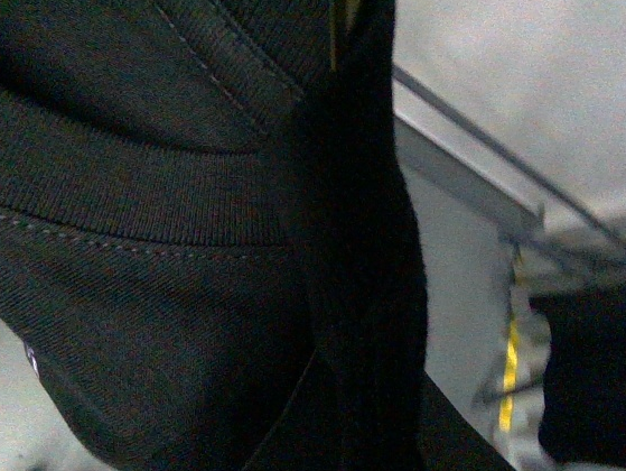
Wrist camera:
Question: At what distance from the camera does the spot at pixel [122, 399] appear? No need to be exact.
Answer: around 0.09m

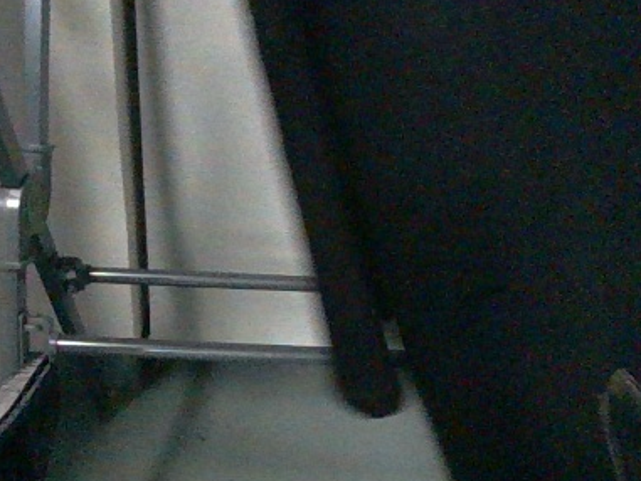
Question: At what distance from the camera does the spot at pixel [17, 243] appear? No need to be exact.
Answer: around 0.84m

